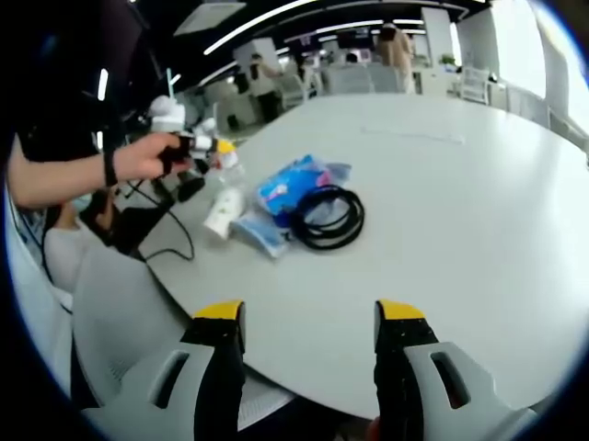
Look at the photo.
Width across the bottle at column 224, row 207, please.
about 0.048 meters
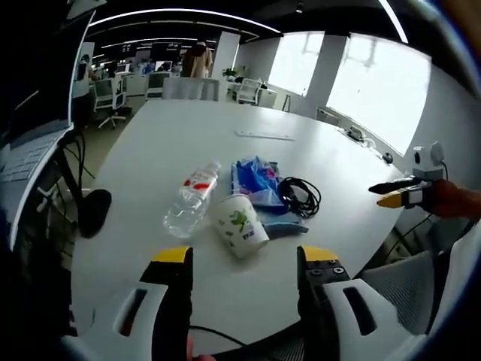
Width across the toppled paper cup at column 239, row 224, please.
about 0.061 meters
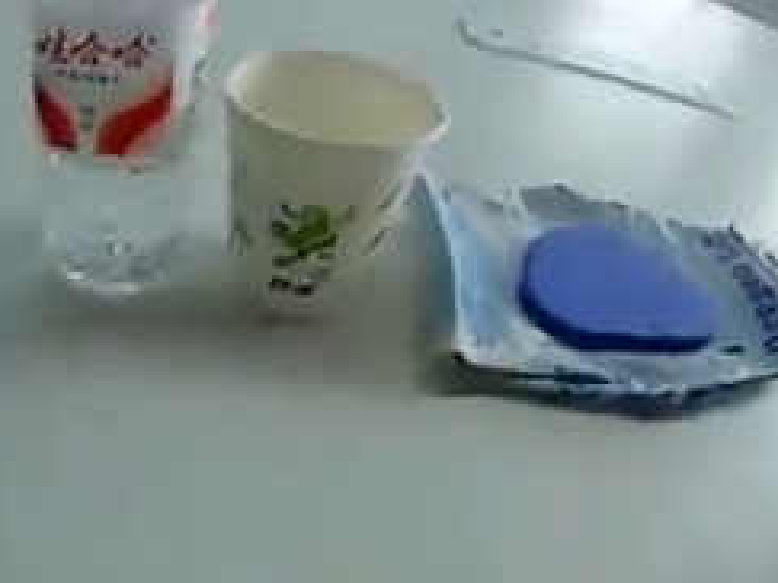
Width across the paper cup at column 334, row 174, please.
about 0.060 meters
